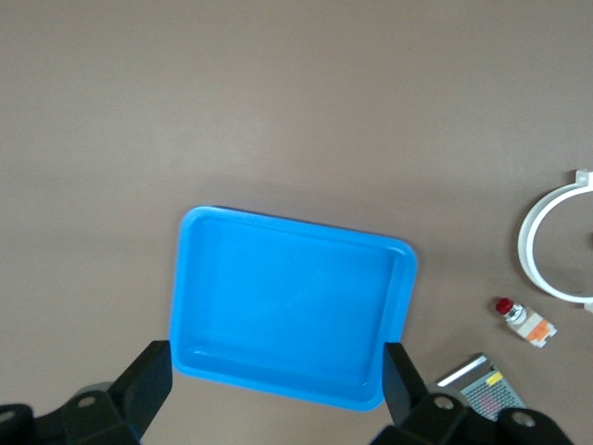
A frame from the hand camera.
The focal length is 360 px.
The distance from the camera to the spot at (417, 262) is 0.52 m.
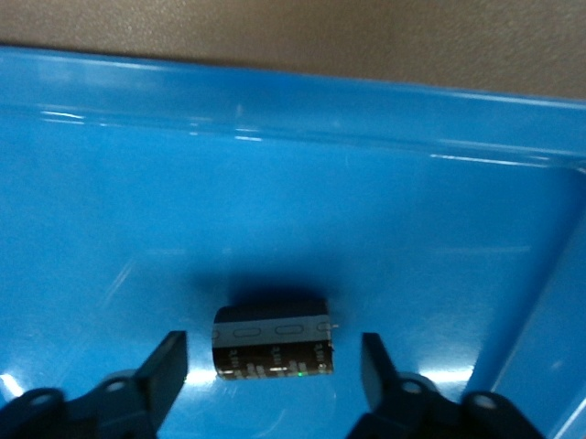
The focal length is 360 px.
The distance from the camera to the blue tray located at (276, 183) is 0.13 m.
